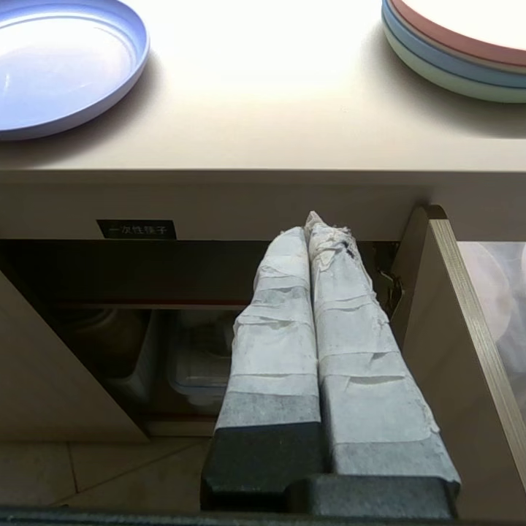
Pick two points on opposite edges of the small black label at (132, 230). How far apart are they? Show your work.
Physical size ≈ 6.4 cm
Edge pixels: (100, 230), (174, 230)
Apparent size = 174 − 100 = 74 px
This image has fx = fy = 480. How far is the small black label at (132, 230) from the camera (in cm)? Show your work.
Distance from the camera = focal length × physical size / apparent size = 480 × 6.4 / 74 = 41.5 cm
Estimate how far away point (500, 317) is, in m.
0.736
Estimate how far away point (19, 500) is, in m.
1.012
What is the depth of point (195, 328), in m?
0.917
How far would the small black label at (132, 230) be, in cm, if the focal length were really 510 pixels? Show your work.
Distance from the camera = focal length × physical size / apparent size = 510 × 6.4 / 74 = 44.1 cm
